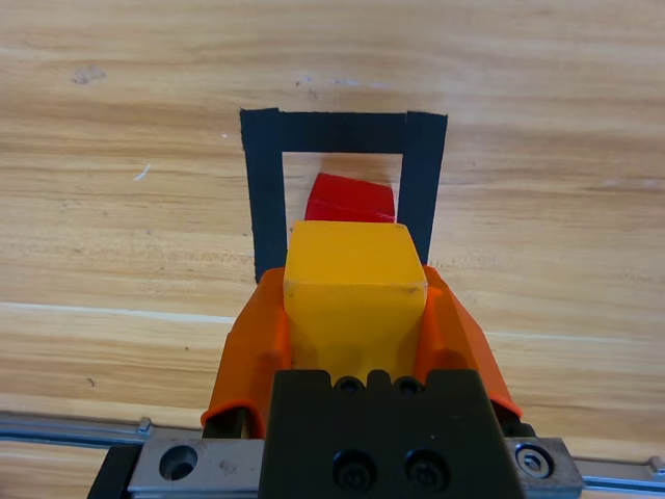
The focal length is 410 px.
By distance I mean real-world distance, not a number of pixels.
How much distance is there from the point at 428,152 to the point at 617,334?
0.168 m

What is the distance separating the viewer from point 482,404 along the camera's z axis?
0.075 meters

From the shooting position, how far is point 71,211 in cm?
23.9

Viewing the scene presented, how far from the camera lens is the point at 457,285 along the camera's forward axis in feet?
0.792

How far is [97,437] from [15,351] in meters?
0.091

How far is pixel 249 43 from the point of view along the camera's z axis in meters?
0.188

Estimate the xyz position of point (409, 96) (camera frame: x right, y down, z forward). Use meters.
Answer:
(0.037, -0.077, 0.193)

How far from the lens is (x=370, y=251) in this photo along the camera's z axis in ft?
0.417

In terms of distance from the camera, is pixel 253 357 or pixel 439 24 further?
pixel 439 24

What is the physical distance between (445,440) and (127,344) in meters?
0.277

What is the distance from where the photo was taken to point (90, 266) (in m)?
0.258

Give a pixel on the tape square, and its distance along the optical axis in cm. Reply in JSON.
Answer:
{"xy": [265, 187], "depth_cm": 22.2}

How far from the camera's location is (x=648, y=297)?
0.769ft

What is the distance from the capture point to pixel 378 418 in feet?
0.236

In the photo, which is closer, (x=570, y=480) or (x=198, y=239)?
(x=570, y=480)

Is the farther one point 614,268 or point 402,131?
point 614,268

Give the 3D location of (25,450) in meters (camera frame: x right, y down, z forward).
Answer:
(-0.274, 0.172, 0.360)

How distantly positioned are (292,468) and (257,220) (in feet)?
0.593
